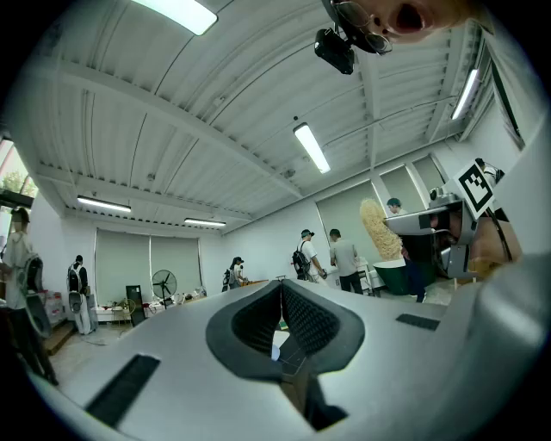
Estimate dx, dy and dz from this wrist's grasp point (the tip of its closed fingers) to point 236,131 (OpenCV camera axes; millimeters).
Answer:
(-527, -1173, 1353)

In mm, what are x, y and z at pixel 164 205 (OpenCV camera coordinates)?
(-2326, -244, 2182)

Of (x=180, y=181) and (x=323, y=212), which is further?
(x=323, y=212)

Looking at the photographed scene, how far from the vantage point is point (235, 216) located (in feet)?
12.465

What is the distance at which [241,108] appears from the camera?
3.905ft

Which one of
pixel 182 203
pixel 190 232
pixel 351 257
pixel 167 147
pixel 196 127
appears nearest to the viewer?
pixel 196 127

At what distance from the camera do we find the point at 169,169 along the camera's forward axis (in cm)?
168.1

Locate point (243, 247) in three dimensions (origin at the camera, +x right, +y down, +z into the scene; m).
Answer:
(-1.213, 1.122, 4.602)

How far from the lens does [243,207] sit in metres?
3.676

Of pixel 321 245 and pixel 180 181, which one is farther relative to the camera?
pixel 321 245

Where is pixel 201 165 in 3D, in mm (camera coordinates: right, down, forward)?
(-1210, -839, 1857)

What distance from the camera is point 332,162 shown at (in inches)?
97.83

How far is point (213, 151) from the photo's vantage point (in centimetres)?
166.2

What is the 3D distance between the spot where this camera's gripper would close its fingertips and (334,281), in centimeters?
278.0

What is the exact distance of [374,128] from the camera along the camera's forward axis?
149.5 cm

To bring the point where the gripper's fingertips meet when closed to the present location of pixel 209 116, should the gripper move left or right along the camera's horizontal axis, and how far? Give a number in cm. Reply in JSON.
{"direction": "left", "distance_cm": 77.4}

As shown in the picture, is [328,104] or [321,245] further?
[321,245]

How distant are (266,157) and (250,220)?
2660 mm

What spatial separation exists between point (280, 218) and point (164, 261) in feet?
13.247

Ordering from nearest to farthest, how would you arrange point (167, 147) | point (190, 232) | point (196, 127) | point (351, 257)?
point (196, 127), point (167, 147), point (351, 257), point (190, 232)

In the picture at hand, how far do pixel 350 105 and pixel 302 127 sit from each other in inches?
33.86

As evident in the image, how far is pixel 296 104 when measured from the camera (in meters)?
1.239

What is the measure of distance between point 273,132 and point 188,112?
3.558ft

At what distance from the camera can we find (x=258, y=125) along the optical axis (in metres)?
1.450

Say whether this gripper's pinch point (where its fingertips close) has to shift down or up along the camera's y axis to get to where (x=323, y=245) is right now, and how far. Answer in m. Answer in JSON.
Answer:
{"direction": "down", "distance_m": 0.662}

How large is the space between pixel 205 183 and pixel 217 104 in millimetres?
1549

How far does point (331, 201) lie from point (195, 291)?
17.241ft
